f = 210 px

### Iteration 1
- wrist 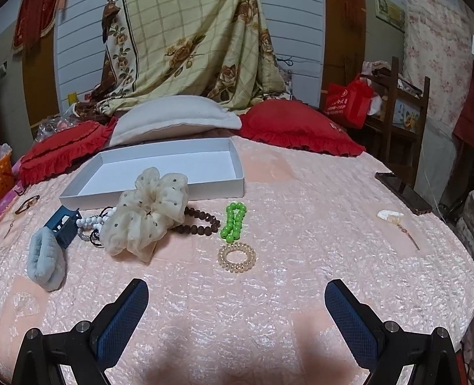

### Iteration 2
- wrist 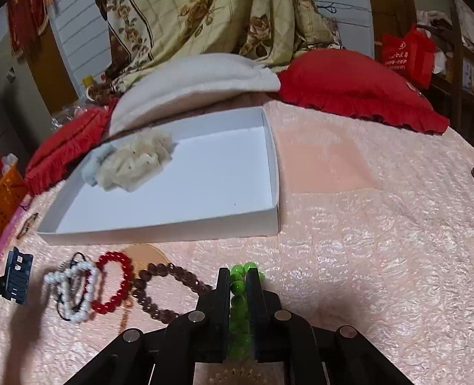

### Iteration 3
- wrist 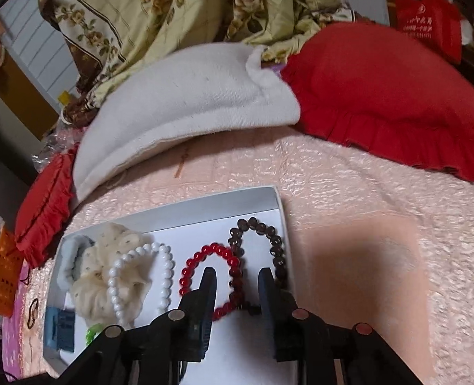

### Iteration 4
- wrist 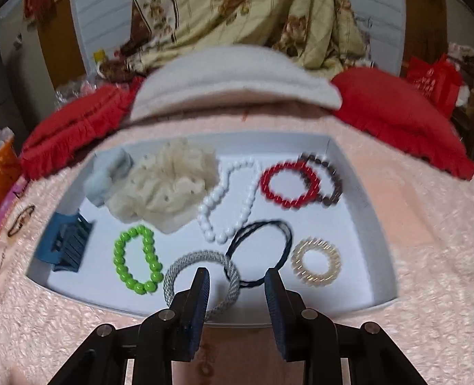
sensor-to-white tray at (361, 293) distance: 134 mm
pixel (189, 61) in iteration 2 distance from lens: 409 mm
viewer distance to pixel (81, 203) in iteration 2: 277 mm
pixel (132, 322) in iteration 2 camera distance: 131 mm
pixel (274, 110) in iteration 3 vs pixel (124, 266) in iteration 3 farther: Pixel (274, 110) in iteration 3
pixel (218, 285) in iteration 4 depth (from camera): 150 mm
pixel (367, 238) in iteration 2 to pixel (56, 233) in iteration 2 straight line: 341 mm
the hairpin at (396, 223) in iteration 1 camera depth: 290 mm
